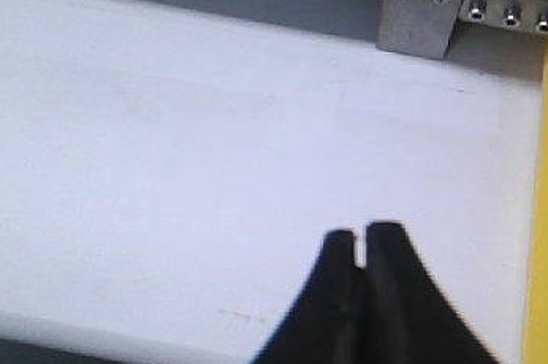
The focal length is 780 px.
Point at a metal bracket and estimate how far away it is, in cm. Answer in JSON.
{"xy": [420, 5], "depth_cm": 33.4}
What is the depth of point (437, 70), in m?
0.378
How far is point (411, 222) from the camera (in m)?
0.345
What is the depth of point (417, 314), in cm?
8.7
